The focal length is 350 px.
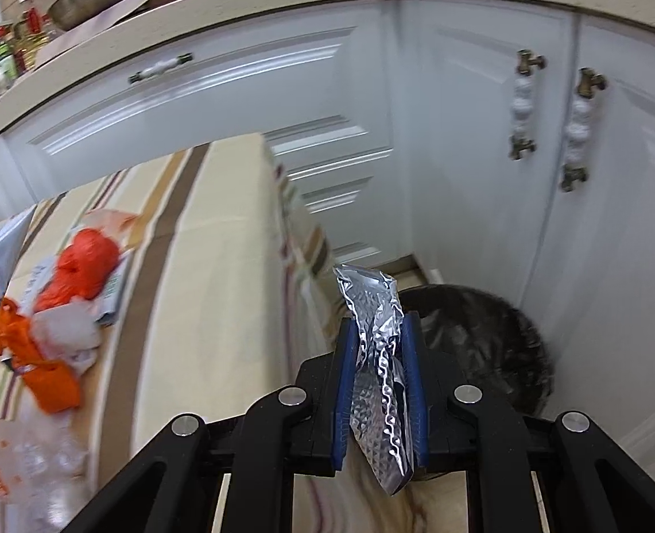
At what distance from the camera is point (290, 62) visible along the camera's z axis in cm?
53.3

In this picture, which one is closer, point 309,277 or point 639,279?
point 639,279

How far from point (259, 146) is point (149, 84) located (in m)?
0.294

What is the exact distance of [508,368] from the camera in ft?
1.444

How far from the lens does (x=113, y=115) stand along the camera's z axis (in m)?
0.509

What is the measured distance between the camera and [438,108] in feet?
1.667

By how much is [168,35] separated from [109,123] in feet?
0.634

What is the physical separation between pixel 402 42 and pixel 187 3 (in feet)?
1.265

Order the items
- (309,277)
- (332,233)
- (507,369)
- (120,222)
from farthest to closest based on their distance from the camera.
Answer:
(332,233) → (507,369) → (309,277) → (120,222)

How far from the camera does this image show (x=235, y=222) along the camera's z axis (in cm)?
29.7

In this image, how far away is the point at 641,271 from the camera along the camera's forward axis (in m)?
0.213

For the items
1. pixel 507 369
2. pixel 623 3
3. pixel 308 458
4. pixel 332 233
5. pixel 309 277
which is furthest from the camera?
pixel 332 233

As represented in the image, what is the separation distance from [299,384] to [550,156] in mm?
339

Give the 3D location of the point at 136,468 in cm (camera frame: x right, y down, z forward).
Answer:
(-4.2, 4.3, 5.8)

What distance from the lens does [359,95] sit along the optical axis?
0.600 m

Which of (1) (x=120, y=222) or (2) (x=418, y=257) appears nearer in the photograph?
(1) (x=120, y=222)

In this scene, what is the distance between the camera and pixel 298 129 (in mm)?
623

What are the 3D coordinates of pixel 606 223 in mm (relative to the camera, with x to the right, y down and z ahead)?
(251, -35, 245)

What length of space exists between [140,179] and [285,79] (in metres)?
0.302

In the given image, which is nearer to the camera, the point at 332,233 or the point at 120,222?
the point at 120,222

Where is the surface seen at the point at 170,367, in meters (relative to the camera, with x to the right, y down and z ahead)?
(-0.098, 0.063, 0.197)

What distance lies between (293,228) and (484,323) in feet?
0.996

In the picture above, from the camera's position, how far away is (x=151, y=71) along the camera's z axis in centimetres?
45.8
